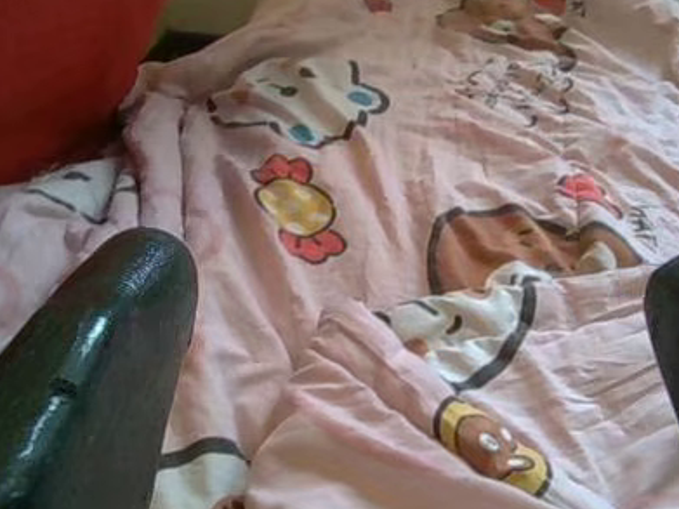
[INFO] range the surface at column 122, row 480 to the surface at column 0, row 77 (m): 0.504
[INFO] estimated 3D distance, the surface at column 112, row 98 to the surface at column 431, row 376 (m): 0.457
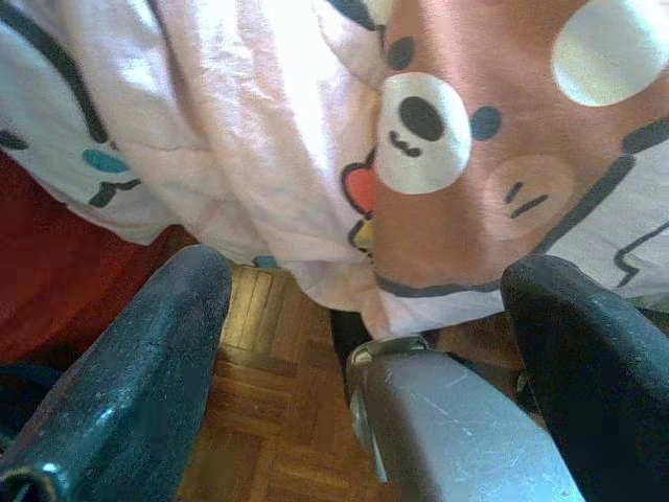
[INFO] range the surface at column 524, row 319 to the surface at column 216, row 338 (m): 0.068
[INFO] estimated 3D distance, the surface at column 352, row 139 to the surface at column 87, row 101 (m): 0.151
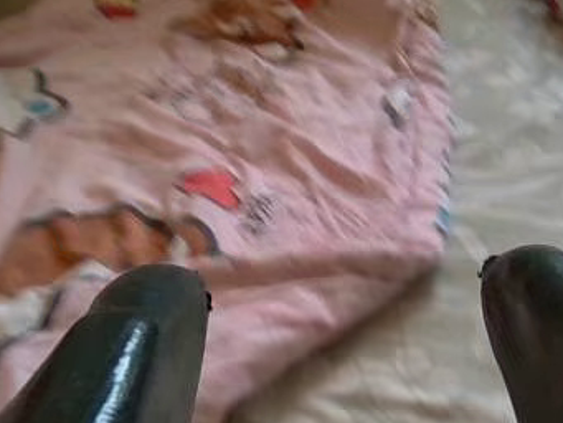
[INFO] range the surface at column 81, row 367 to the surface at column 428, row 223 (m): 0.534
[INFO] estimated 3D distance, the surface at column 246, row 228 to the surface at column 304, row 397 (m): 0.169
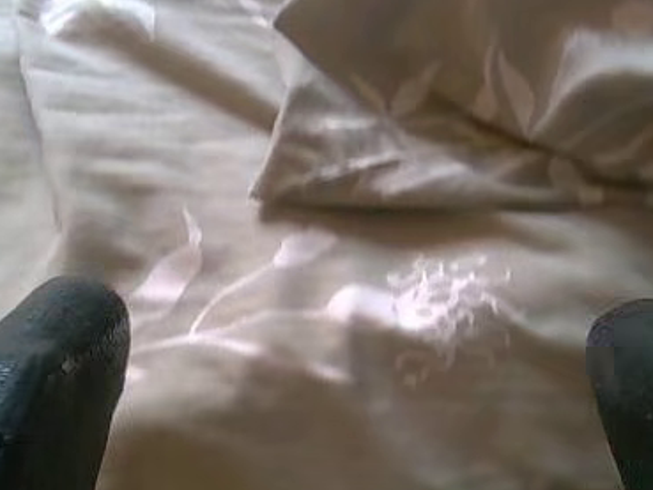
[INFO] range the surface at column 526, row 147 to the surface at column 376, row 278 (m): 0.092
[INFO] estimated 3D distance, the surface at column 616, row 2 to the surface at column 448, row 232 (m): 0.107
